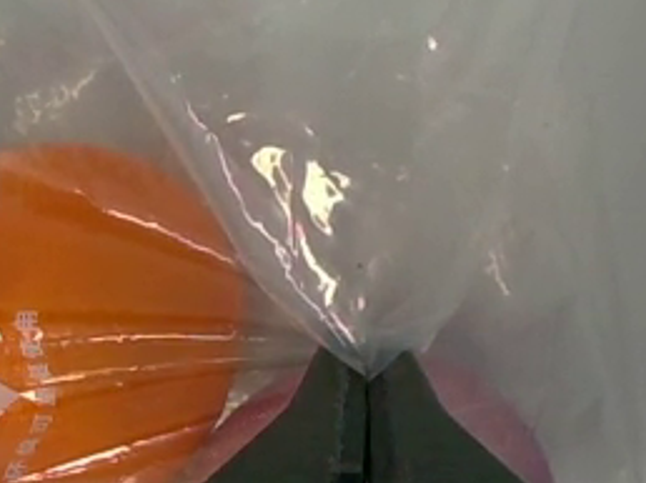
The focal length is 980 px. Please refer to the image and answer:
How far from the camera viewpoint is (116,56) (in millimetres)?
225

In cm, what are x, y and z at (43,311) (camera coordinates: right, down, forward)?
(-5.3, 1.3, 18.9)

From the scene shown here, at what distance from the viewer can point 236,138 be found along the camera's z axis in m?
0.213

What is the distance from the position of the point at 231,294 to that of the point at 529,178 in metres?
0.067

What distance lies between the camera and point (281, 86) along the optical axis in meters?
0.213

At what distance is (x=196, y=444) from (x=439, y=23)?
0.328 ft

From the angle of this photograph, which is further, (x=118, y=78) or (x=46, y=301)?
(x=118, y=78)

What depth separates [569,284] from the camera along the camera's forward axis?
20.6 centimetres

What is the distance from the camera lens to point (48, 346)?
18.9cm

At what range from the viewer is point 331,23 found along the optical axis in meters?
0.212

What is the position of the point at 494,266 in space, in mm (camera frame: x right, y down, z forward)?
(37, 5, 208)

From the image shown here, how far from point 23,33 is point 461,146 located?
106 millimetres

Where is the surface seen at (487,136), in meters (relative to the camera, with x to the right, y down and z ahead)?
(0.035, -0.022, 0.207)

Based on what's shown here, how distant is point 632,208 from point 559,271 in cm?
2.0

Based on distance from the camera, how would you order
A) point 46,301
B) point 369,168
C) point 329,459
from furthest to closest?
point 369,168 > point 46,301 > point 329,459

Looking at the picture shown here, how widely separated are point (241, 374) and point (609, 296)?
7.9cm

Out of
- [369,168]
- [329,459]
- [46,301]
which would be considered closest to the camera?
[329,459]

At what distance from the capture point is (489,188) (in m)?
0.207

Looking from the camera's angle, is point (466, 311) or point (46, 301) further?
point (466, 311)

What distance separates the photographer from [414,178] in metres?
0.209

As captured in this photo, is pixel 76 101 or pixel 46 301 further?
pixel 76 101

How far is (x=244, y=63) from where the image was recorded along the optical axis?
21.5cm

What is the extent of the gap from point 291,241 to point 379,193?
2.2 centimetres
